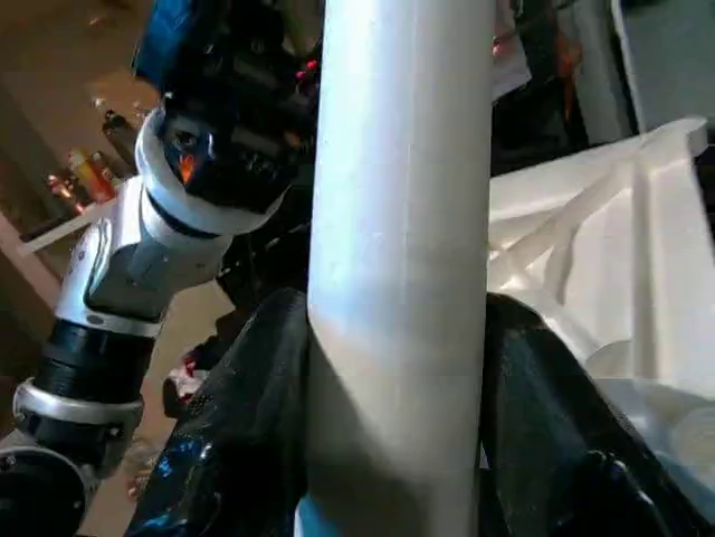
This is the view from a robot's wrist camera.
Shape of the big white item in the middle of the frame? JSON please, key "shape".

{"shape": "cylinder"}

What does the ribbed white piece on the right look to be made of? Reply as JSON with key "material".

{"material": "plastic"}

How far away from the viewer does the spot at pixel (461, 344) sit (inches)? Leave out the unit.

3.4

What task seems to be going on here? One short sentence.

The gripper seems to be grasping and handling a long white object between its black fingers.

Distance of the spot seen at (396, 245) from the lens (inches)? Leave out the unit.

3.3

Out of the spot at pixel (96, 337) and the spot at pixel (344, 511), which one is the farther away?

spot at pixel (96, 337)

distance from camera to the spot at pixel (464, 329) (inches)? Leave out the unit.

3.4

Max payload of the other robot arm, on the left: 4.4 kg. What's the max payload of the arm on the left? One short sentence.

The arm on the left has a max payload of 4.4 kg.

